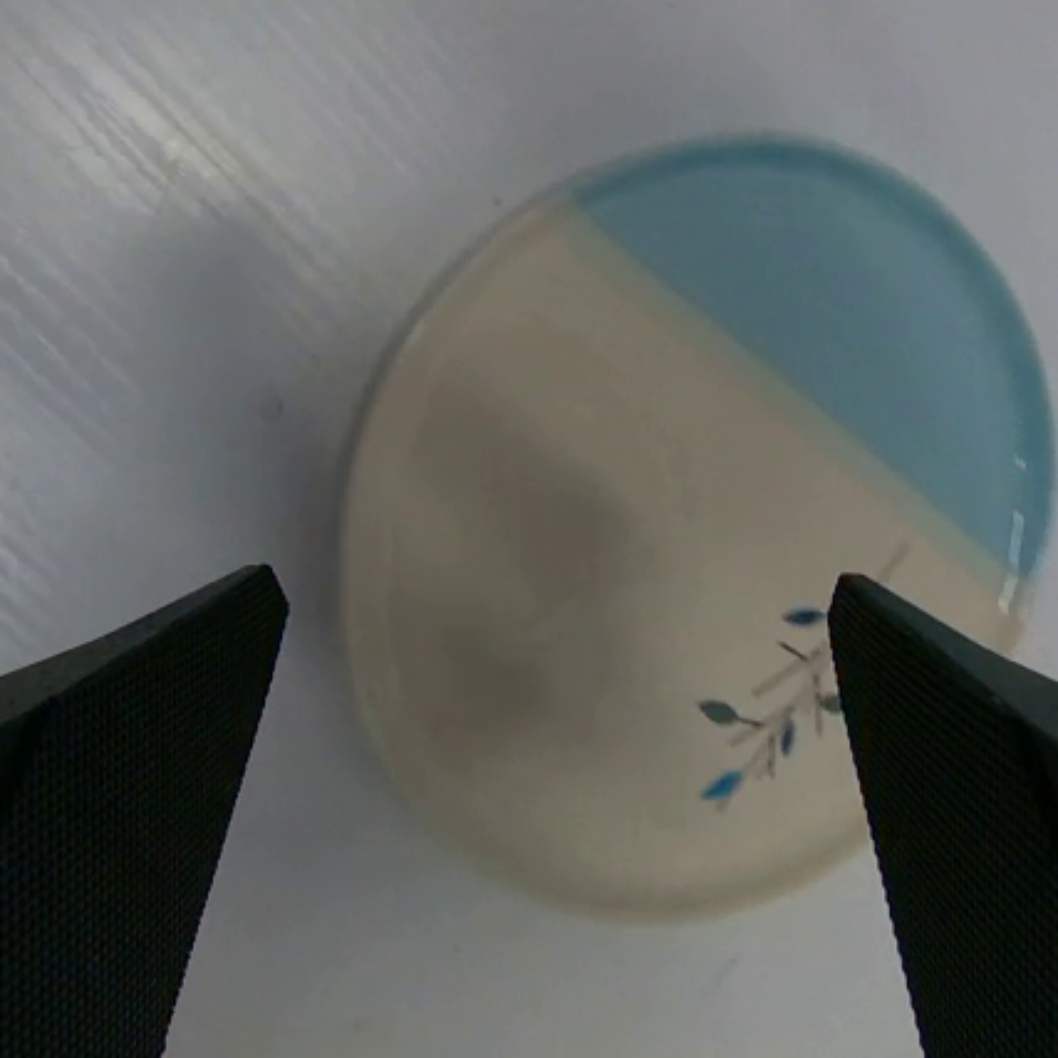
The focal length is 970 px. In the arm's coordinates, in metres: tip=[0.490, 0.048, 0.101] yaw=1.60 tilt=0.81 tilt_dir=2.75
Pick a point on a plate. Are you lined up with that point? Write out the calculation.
Plate: pixel (732, 375)
Spot straight below the gripper: (431, 496)
Gap right in the picture ≈ 0.076 m
Gap up in the picture ≈ 0.026 m
Picture right, in the arm's axes = (cos(yaw), sin(yaw)) = (cos(1.60), sin(1.60)) = (-0.029, 1.000)
Picture up, in the arm's axes = (-sin(yaw), cos(yaw)) = (-1.000, -0.029)
Move = gap right × picture right + gap up × picture up = 0.076 × (-0.029, 1.000) + 0.026 × (-1.000, -0.029) = (-0.028, 0.075) m
New position = tip + move = (0.490, 0.048) + (-0.028, 0.075) = (0.462, 0.123) m
Length of the move = √((-0.028)² + 0.075²) = 0.080 m
Lined up (within 0.02 m)? 0.080 ≥ 0.02, so no
